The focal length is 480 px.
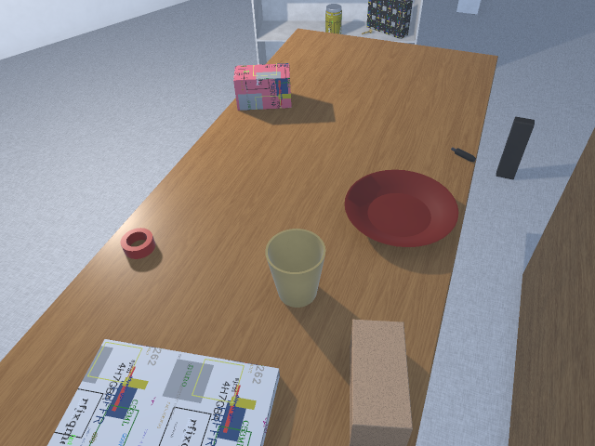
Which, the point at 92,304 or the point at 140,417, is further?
the point at 92,304

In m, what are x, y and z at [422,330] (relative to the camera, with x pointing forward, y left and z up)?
(0.642, -0.168, -0.144)

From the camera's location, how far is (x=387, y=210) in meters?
0.80

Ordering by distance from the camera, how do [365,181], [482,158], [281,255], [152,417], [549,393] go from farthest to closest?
[482,158]
[549,393]
[365,181]
[281,255]
[152,417]

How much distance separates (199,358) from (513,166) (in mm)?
1719

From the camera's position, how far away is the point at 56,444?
53.3cm

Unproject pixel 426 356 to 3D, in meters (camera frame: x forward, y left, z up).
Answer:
(0.615, -0.166, -0.172)

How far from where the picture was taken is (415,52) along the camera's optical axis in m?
1.20

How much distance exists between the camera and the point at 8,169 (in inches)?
84.31

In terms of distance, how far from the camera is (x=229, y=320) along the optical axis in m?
0.66

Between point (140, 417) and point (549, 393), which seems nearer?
point (140, 417)

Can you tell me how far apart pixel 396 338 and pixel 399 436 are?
0.10 metres

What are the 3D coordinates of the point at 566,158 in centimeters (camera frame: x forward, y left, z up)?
(207.4, -116.8, 28.0)

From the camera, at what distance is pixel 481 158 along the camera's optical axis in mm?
2092

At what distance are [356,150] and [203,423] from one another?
1.874 feet

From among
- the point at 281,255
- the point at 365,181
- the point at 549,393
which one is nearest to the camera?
the point at 281,255

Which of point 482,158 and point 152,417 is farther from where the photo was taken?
point 482,158

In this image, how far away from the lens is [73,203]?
6.454ft

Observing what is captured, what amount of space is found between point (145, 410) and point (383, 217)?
0.45 metres

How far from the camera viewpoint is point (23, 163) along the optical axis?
2.17m

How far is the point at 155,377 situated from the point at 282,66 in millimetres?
694

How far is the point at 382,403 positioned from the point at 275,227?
14.12 inches

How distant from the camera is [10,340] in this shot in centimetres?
152.3
